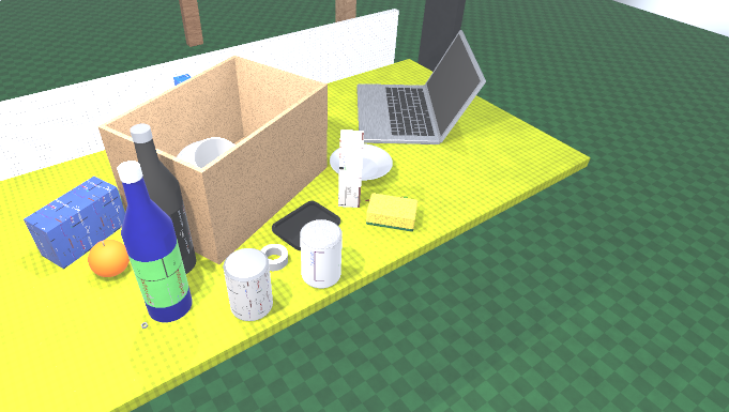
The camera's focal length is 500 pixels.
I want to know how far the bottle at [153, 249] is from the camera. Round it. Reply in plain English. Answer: It's roughly 74 cm from the lens.
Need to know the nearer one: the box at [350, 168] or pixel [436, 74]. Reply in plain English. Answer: I'd say the box at [350, 168].
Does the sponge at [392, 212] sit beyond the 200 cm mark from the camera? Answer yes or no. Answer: No
